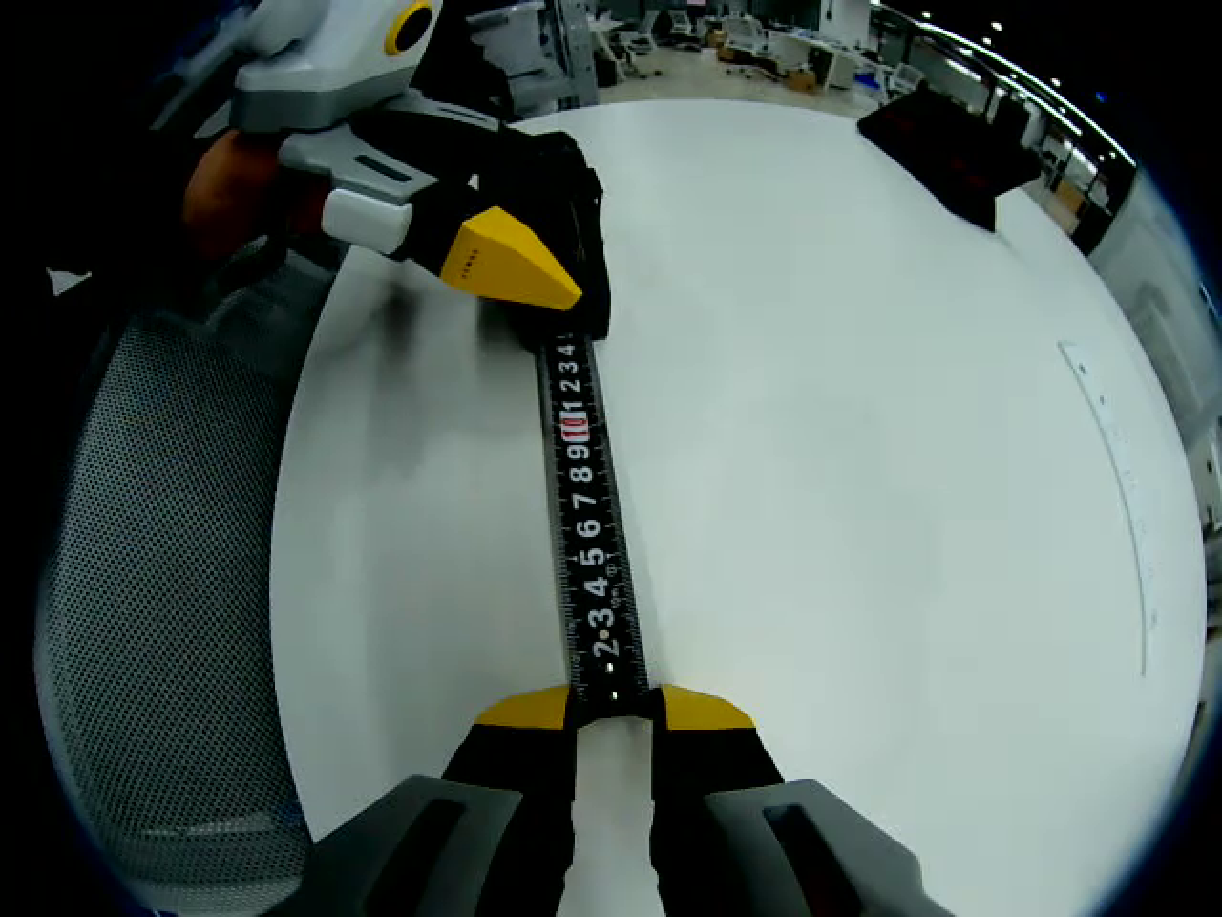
**Question:** Tell me the distance from the camera to the tape measure at [608, 682]. Use a full sentence.
**Answer:** From the lens, the tape measure at [608, 682] is about 10.5 cm away.

**Question:** The tape measure at [608, 682] less wide than 1 cm?
**Answer:** no

